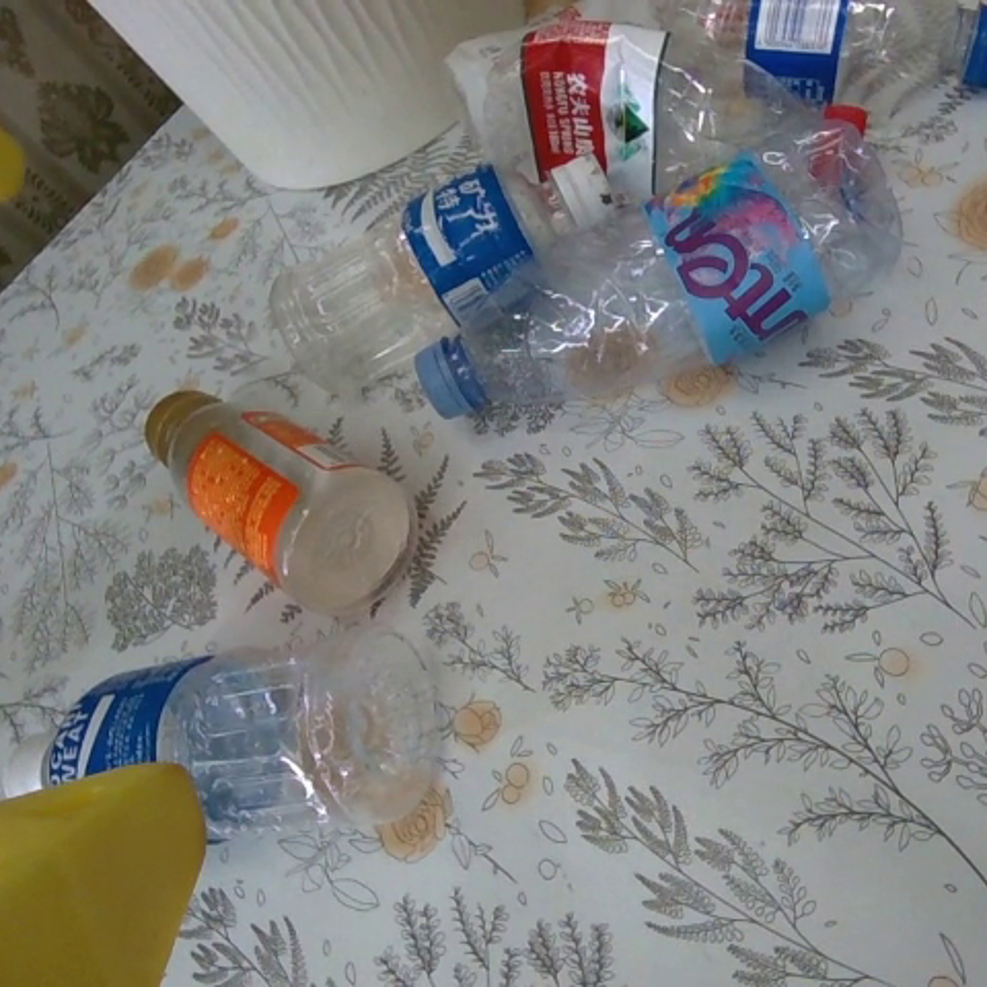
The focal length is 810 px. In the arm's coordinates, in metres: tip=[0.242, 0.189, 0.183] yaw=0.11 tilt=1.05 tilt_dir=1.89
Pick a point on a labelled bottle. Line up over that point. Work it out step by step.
Labelled bottle: at (321, 523)
Spot straight below the gripper: (794, 920)
Gap right in the image ≈ -0.141 m
Gap up in the image ≈ 0.128 m
Image right, in the arm's axes = (cos(yaw), sin(yaw)) = (cos(0.11), sin(0.11)) = (0.994, 0.110)
Image up, in the arm's axes = (-sin(yaw), cos(yaw)) = (-0.110, 0.994)
Move = gap right × image right + gap up × image up = -0.141 × (0.994, 0.110) + 0.128 × (-0.110, 0.994) = (-0.154, 0.112) m
New position = tip + move = (0.242, 0.189) + (-0.154, 0.112) = (0.088, 0.301) m
Length of the move = √((-0.154)² + 0.112²) = 0.190 m
Lined up already (within 0.02 m)? 0.190 ≥ 0.02, so no
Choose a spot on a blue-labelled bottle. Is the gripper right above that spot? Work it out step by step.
Blue-labelled bottle: at (728, 262)
Spot straight below the gripper: (794, 920)
Gap right in the image ≈ 0.014 m (measured in the arm's xy plane; from this camera angle, the point appears left of the landing spot)
Gap up in the image ≈ 0.208 m
Image right, in the arm's axes = (cos(yaw), sin(yaw)) = (cos(0.11), sin(0.11)) = (0.994, 0.110)
Image up, in the arm's axes = (-sin(yaw), cos(yaw)) = (-0.110, 0.994)
Move = gap right × image right + gap up × image up = 0.014 × (0.994, 0.110) + 0.208 × (-0.110, 0.994) = (-0.009, 0.208) m
New position = tip + move = (0.242, 0.189) + (-0.009, 0.208) = (0.233, 0.397) m
Length of the move = √((-0.009)² + 0.208²) = 0.208 m
Lined up (within 0.02 m)? 0.208 ≥ 0.02, so no
